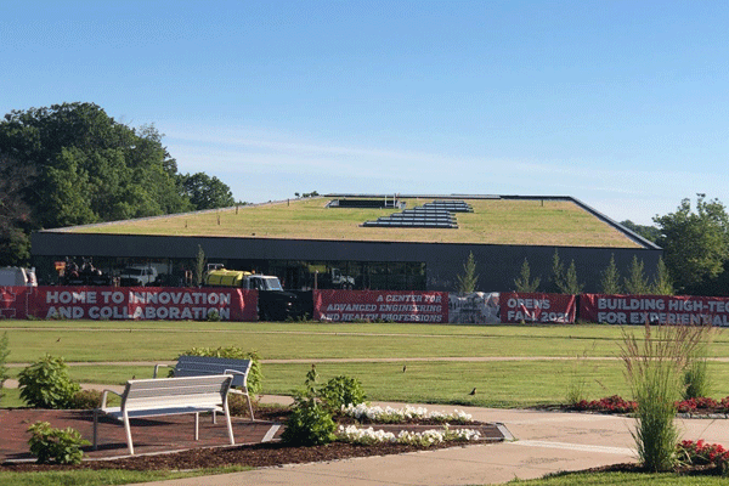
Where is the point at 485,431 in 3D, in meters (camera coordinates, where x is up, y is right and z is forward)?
(-2.70, 1.73, 13.73)

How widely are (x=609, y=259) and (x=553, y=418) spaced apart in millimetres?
60268

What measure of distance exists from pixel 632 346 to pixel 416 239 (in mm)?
65071

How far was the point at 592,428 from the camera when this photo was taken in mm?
14383

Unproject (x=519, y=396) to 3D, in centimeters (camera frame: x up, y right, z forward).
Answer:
(-298, 300, 1861)

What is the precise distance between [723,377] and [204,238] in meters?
53.7

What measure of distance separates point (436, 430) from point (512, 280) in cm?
6146

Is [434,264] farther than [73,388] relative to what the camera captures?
Yes

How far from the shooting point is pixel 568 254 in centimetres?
7375

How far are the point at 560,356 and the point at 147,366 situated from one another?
13192 millimetres

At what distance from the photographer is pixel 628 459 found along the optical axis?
11539 mm

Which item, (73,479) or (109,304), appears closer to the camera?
(73,479)

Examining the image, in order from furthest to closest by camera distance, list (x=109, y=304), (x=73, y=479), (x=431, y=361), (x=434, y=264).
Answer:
1. (x=434, y=264)
2. (x=109, y=304)
3. (x=431, y=361)
4. (x=73, y=479)

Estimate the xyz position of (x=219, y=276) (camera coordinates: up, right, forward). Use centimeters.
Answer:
(-226, -983, 6506)

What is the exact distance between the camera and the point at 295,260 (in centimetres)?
7419

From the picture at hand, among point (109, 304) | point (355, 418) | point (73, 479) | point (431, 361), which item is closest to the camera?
point (73, 479)

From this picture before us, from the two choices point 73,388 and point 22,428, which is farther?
point 73,388

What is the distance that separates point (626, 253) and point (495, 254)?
9.90 meters

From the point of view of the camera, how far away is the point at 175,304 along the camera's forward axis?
5281cm

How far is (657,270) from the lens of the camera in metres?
72.8

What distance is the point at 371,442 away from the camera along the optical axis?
12359 millimetres

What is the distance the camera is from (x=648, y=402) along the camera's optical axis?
10.5 metres

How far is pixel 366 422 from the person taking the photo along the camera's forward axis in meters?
14.6
